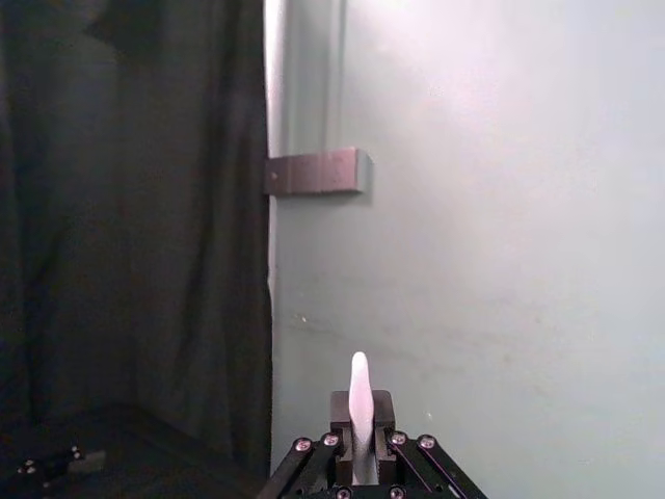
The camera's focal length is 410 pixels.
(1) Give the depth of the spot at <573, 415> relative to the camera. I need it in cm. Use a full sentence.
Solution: The spot at <573, 415> lies at roughly 66 cm from the camera.
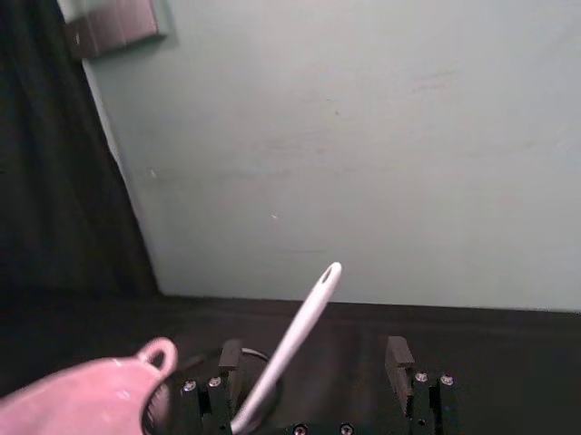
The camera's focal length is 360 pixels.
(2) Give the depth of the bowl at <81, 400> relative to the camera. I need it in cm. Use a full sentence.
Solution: The bowl at <81, 400> lies at roughly 34 cm from the camera.
